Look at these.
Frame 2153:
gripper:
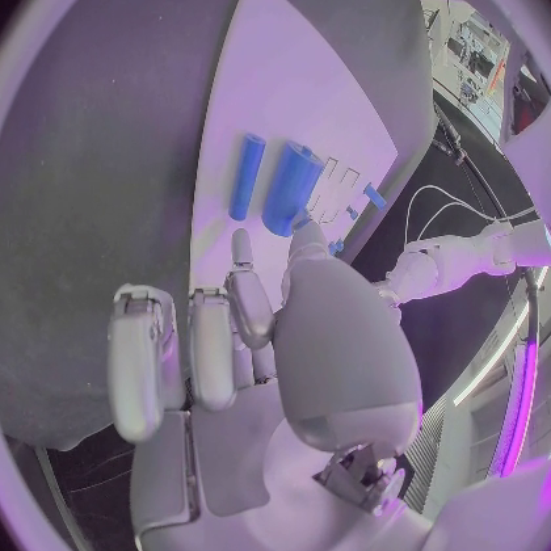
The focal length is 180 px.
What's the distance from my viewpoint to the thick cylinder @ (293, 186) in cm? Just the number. 12.2
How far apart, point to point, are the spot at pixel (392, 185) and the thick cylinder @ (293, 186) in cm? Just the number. 46.9
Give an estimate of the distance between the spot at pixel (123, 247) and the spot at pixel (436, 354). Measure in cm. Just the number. 127.1
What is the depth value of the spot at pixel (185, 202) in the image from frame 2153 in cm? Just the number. 11.0
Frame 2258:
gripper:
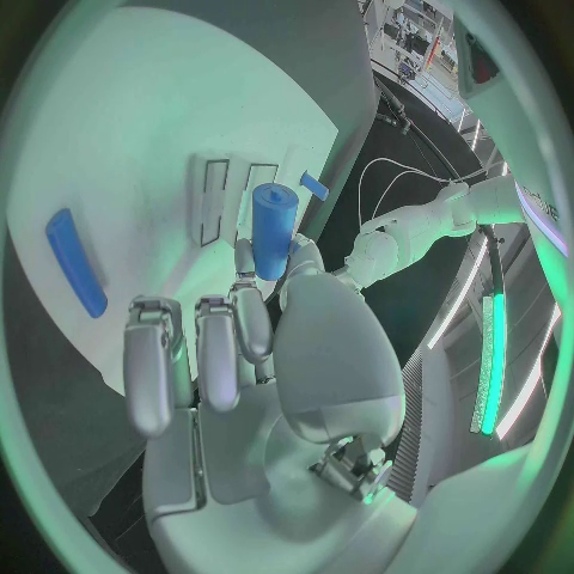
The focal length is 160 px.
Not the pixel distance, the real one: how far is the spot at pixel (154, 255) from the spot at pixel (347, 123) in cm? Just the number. 37.6
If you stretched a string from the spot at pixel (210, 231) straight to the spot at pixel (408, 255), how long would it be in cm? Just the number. 35.0
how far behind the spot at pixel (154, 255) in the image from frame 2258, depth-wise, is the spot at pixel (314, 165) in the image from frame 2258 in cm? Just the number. 14.3
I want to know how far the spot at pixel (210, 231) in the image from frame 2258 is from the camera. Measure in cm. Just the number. 11.6
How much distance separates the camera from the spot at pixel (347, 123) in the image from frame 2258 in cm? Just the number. 25.3
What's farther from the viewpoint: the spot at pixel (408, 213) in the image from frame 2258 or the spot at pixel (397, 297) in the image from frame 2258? spot at pixel (397, 297) in the image from frame 2258
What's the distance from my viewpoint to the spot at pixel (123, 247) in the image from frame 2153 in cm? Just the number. 9.3
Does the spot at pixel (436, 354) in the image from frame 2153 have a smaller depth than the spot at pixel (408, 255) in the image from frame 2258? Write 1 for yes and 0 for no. 0
